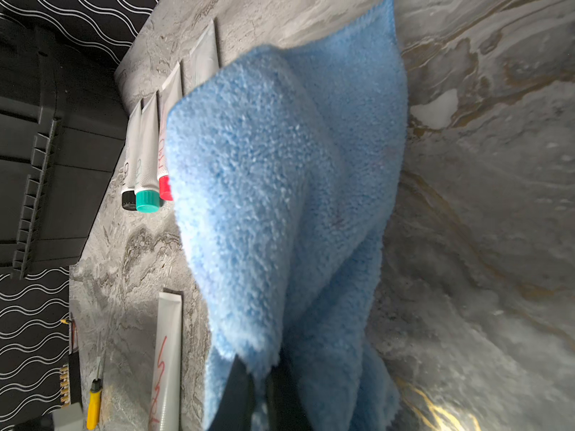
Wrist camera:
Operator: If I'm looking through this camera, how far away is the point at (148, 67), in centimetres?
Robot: 35.0
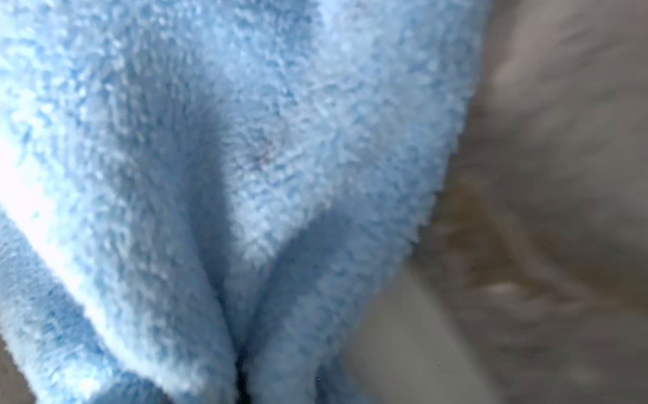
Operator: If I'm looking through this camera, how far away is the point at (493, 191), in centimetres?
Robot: 8.6
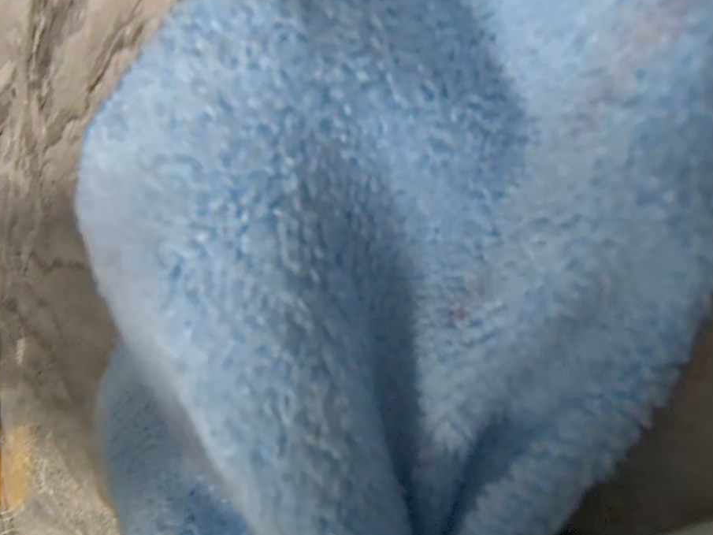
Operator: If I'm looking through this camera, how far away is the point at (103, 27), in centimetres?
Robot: 20.1
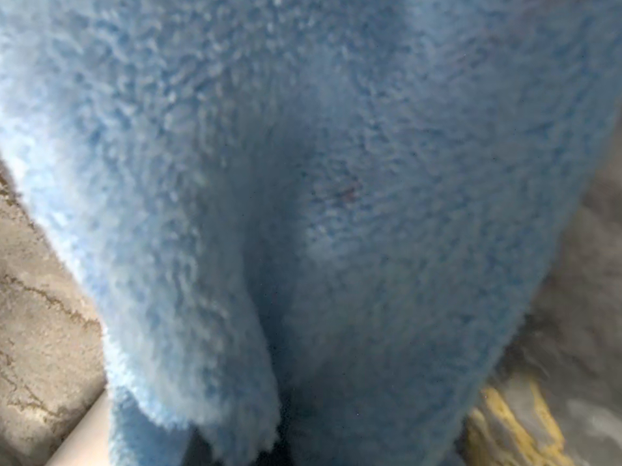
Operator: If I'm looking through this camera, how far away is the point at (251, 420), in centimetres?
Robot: 7.6
